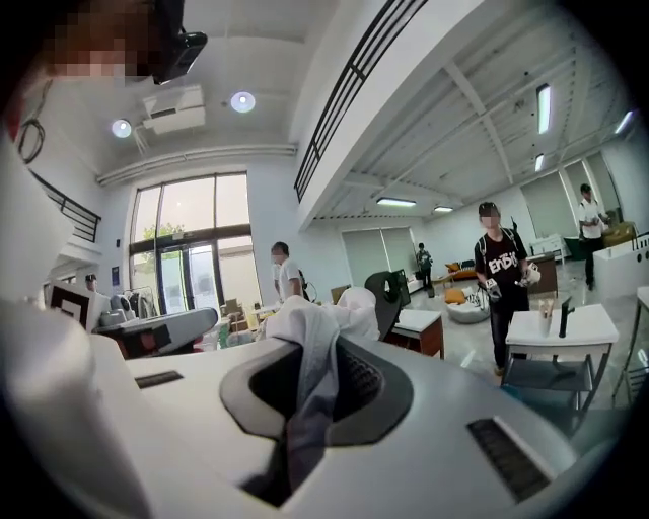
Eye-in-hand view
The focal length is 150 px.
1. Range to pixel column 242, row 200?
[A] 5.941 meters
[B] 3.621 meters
B
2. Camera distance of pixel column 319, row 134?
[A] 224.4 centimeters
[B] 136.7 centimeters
A
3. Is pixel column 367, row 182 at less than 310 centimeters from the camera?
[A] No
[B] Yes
B
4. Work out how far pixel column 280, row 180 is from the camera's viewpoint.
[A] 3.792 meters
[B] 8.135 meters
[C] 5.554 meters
A
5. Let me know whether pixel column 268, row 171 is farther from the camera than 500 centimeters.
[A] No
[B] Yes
A
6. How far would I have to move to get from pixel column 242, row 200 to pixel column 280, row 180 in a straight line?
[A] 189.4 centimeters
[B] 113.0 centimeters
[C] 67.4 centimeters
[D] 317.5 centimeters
B
